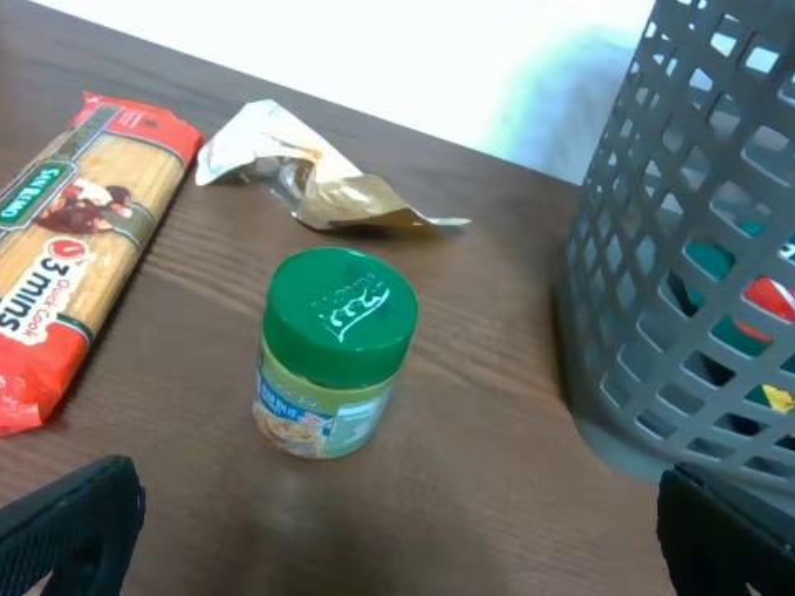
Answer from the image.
Assuming the green-lidded jar and the pale wrapper were identical in real size, which would cover fewer pixels, the green-lidded jar or the pale wrapper? -> The pale wrapper.
With y pointing up, when moving the mouse from the green-lidded jar to the pale wrapper, is the vertical offset negative or positive? -> Positive.
Would a small leftward step of the gripper, as seen by the wrist camera, shrink its side-to-side gap to the pale wrapper? -> Yes.
Which edge of the pale wrapper, left or right as the camera sees it, should a person grab to hold it at the end nearest the gripper? -> Right.
